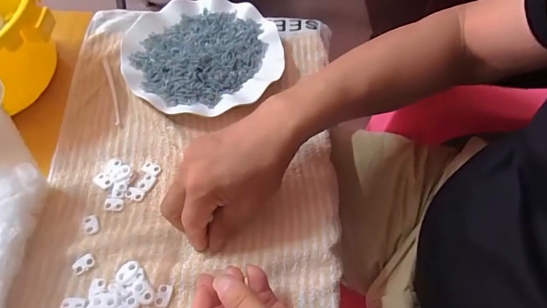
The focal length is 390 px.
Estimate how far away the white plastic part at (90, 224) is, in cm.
36.3
